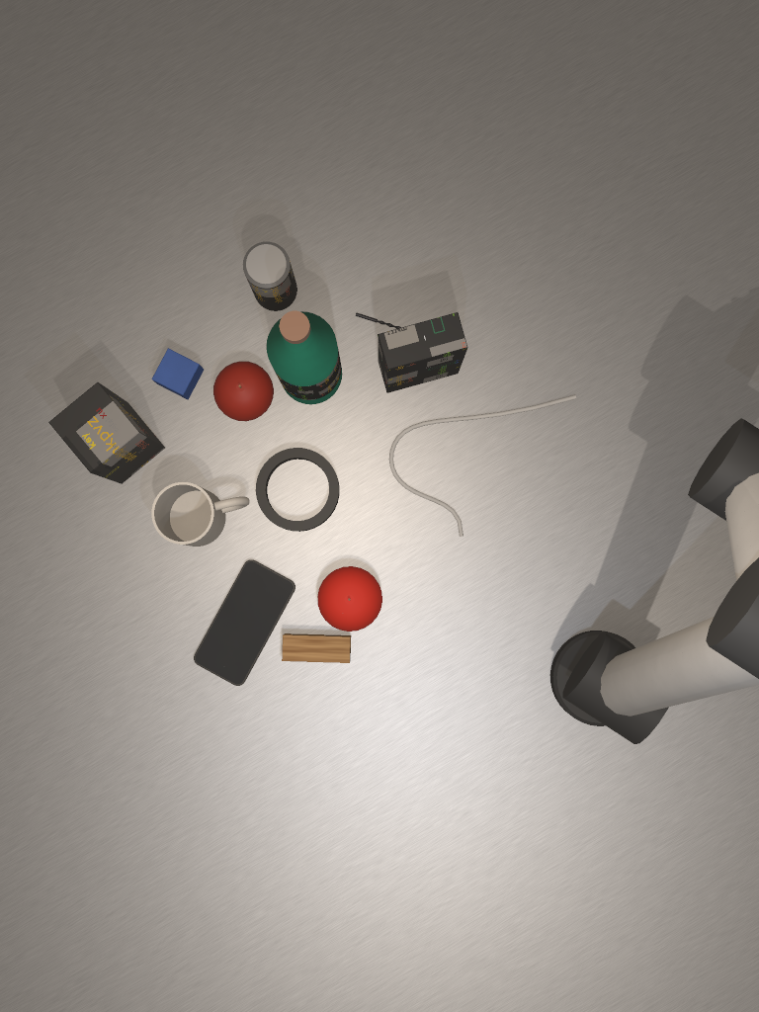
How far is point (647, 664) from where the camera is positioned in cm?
120.6

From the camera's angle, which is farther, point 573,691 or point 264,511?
point 264,511

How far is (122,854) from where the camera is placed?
1540 mm

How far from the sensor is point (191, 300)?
157.5cm

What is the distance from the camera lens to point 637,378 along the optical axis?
61.80 inches

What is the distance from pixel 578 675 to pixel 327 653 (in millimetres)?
303

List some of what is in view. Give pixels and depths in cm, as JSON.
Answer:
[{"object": "box", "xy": [421, 352], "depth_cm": 138.9}, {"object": "mug", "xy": [192, 514], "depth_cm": 155.7}]

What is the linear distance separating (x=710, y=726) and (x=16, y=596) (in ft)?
2.788

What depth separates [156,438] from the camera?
154.8 centimetres

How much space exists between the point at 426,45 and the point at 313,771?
2.946 ft

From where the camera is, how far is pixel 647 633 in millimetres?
1553

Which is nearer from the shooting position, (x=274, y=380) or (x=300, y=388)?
(x=300, y=388)

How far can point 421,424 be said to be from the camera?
61.48 inches

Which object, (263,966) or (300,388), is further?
(263,966)

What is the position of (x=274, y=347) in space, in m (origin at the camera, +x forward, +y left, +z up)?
(1.361, 0.111, 0.168)

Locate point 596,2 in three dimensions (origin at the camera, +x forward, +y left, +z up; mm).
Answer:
(1595, -268, 623)

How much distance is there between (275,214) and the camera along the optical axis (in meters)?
1.581

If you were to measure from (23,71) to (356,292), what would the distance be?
1.623ft
